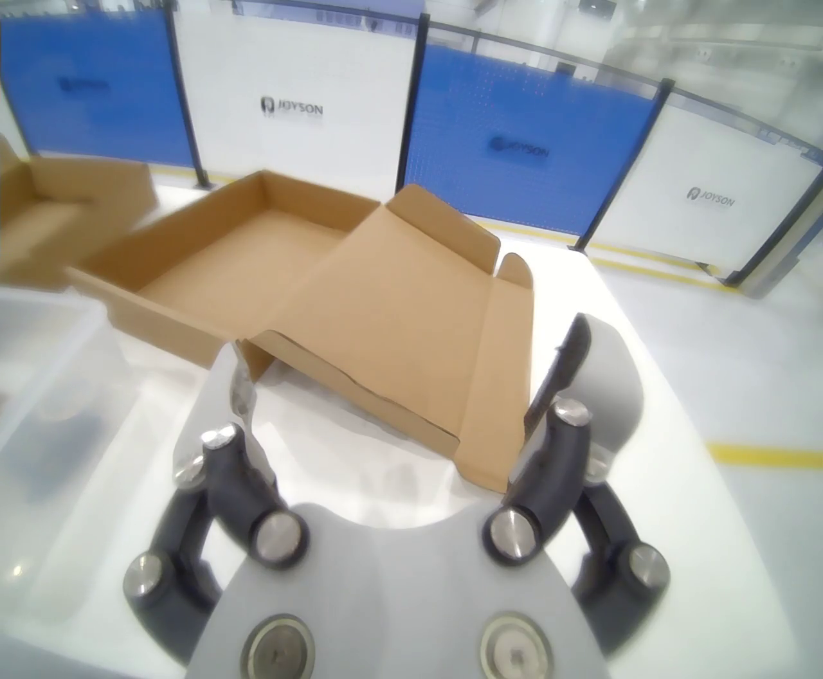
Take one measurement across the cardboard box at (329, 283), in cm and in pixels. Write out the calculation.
Actual span: about 48.2 cm
Edge pixels: (170, 215), (529, 370)
Span in pixels = sqrt((529 - 170)^2 + (370 - 215)^2) = 391 px
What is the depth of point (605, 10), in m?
1.497
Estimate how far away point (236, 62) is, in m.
1.766
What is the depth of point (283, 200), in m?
0.515
